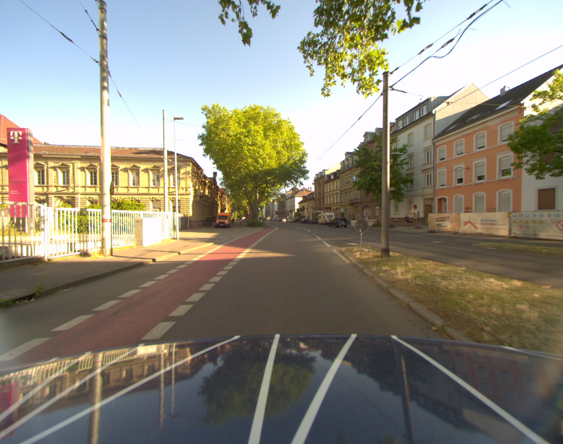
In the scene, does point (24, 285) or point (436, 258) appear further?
point (436, 258)

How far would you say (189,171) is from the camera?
32.8 metres

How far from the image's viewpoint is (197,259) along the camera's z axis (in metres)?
9.72

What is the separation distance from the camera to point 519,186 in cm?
2114

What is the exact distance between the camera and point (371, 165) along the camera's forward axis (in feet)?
105

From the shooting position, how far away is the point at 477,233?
741 inches

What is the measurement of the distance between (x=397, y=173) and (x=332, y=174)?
35.5m

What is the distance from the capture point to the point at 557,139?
15.1m

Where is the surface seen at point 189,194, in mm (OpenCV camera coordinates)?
(-13584, -4010, 32858)

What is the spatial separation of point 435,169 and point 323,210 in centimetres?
3387

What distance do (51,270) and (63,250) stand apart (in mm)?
1844

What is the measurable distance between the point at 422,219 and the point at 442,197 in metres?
4.32

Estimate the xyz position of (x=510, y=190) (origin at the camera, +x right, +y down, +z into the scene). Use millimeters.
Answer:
(21596, -2977, 21820)

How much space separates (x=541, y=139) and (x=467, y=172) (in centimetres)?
1312

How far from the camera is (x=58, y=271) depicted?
23.1ft

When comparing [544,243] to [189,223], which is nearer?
[544,243]

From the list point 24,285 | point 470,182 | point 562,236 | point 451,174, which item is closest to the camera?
point 24,285

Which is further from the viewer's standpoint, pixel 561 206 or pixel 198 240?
pixel 561 206

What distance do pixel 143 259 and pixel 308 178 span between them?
123 feet

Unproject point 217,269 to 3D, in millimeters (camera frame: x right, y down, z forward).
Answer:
(-2227, 1615, 7736)

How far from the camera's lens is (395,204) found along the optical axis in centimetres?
3814

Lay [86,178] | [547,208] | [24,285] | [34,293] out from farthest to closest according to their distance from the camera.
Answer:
[86,178] → [547,208] → [24,285] → [34,293]

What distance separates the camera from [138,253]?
10.7 metres
